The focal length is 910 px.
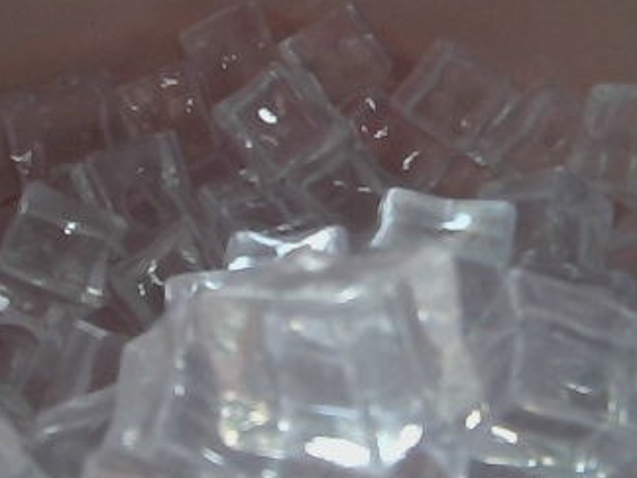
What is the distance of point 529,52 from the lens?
22.7 centimetres

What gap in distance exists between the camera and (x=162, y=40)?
0.23m

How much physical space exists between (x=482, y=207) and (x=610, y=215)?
0.084 feet

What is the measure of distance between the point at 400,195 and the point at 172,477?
0.08m

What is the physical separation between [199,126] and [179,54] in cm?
2.1

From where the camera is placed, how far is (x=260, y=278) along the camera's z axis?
0.16 m

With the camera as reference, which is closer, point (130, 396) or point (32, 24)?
point (130, 396)

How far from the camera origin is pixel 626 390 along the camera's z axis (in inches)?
5.78

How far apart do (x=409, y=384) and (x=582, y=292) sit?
0.114 feet

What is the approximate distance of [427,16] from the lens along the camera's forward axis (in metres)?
0.23

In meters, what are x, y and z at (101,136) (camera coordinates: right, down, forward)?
(-0.053, -0.025, 0.219)

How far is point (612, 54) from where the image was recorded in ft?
0.69

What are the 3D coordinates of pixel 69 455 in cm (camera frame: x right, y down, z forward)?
(-4.2, 3.7, 15.3)

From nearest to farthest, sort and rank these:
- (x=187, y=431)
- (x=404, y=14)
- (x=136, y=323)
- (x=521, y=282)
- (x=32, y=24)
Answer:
(x=187, y=431) → (x=521, y=282) → (x=136, y=323) → (x=32, y=24) → (x=404, y=14)

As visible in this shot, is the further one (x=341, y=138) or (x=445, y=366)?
(x=341, y=138)

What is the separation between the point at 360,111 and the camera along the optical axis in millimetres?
231

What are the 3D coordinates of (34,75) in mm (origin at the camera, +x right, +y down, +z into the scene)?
(-70, -40, 220)

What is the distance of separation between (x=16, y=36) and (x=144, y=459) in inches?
4.96

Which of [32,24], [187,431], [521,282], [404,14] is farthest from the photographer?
[404,14]

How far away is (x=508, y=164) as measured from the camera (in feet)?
0.70

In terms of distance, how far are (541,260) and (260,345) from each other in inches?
2.63

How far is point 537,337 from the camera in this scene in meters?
0.15

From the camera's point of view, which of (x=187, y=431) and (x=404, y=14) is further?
(x=404, y=14)
